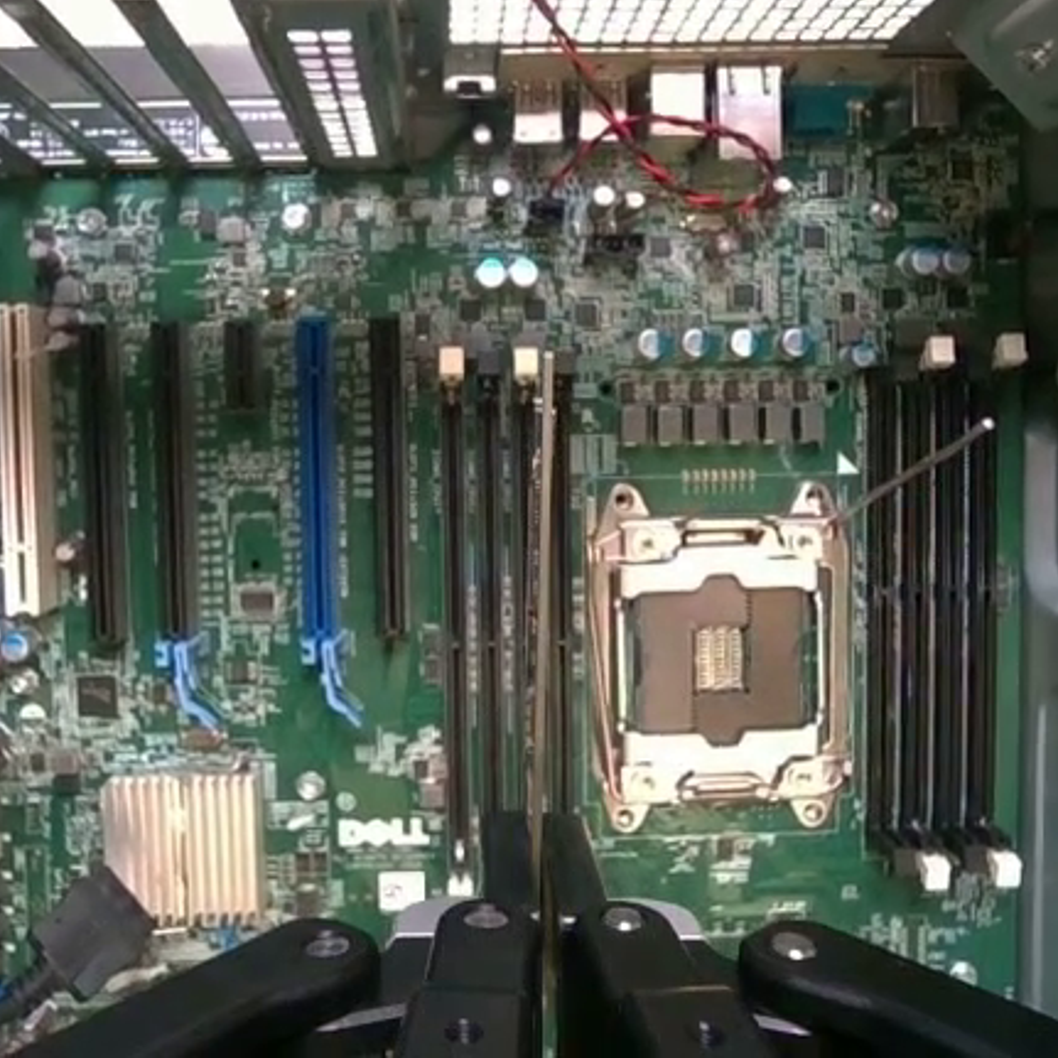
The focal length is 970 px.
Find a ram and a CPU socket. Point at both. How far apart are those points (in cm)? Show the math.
Ram: pixel (546, 614), depth ≈ 28.3 cm
CPU socket: pixel (713, 659), depth ≈ 28.7 cm
Difference across the image ≈ 5.2 cm
Depth difference = 28.7 - 28.3 = 0.4 cm
Distance = √(difference across the image² + depth difference²) = √(5.2² + 0.4²) = 5.2 cm
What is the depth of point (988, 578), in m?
0.285
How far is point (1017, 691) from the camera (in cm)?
29.0
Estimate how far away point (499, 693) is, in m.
0.285
